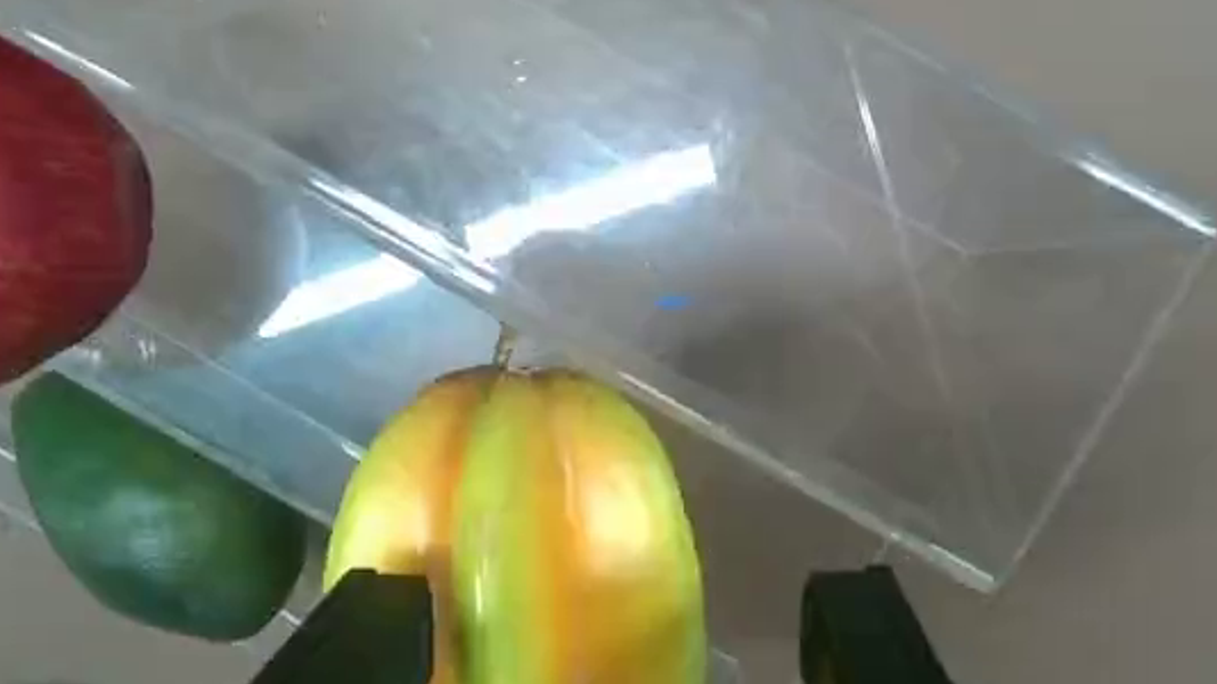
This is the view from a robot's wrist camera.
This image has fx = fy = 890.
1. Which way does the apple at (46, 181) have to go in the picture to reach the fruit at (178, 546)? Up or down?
down
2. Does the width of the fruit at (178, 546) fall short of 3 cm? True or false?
false
